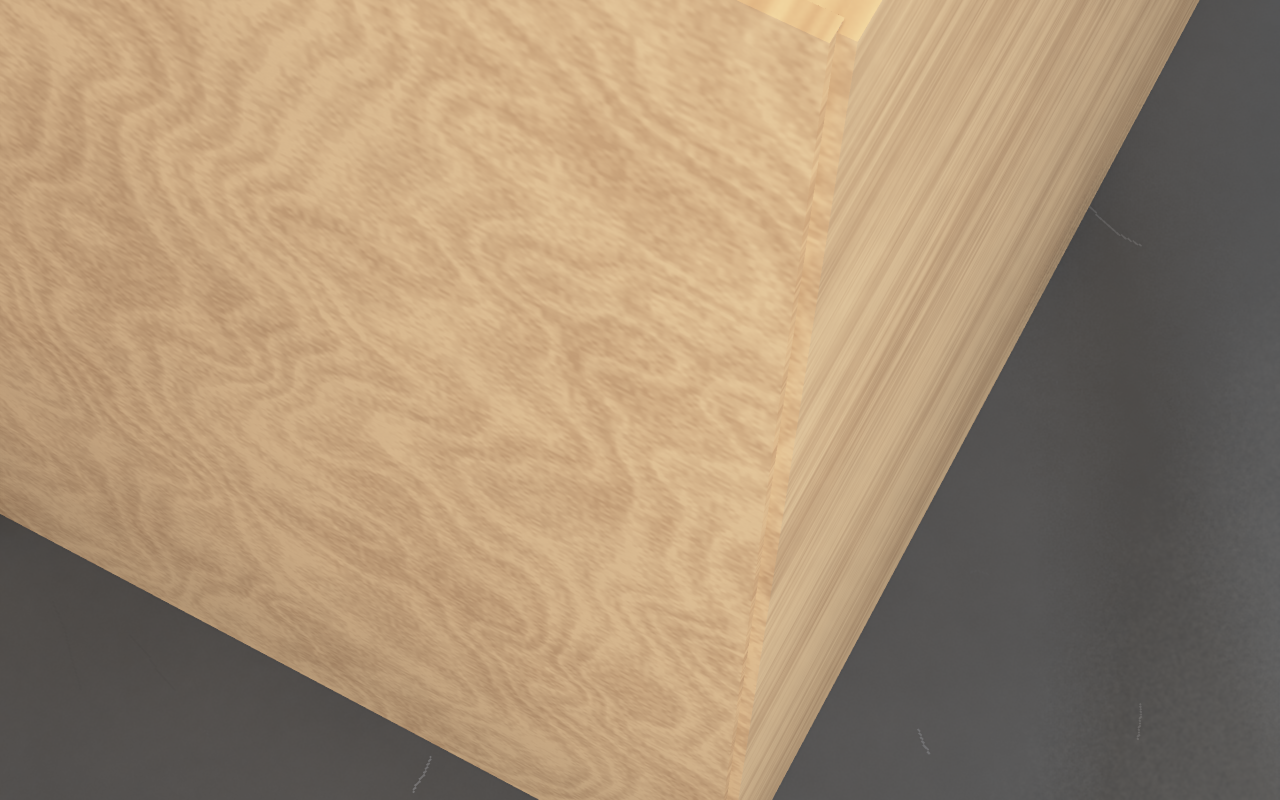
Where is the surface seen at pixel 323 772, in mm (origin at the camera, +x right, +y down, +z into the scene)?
(-104, 122, 913)

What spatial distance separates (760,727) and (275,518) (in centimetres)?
14.8

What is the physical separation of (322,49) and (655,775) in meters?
0.356

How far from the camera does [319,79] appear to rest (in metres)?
0.522

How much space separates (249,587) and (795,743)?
0.594 ft

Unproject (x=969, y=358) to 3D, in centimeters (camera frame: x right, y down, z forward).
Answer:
(9.9, -1.2, 83.8)

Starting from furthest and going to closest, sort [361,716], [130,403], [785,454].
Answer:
1. [361,716]
2. [130,403]
3. [785,454]

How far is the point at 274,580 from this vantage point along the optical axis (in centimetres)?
84.3

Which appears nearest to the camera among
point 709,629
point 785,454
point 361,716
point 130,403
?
point 785,454

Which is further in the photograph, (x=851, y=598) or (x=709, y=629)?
(x=851, y=598)

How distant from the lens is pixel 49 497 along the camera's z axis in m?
0.895

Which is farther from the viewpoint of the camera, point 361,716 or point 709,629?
point 361,716

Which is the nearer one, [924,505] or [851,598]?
[851,598]

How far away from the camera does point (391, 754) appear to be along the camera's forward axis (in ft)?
3.004

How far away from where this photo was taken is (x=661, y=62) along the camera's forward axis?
45.1 centimetres

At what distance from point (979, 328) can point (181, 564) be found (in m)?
0.263

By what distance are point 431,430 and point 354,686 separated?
0.266 metres

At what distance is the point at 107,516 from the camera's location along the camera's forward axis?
2.882 ft

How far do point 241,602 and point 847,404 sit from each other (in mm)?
328

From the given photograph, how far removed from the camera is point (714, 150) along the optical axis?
0.467 meters

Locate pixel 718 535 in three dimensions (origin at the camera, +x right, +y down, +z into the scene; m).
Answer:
(0.017, 0.030, 0.621)

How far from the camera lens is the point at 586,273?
1.759ft

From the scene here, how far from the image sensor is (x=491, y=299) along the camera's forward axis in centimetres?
57.1
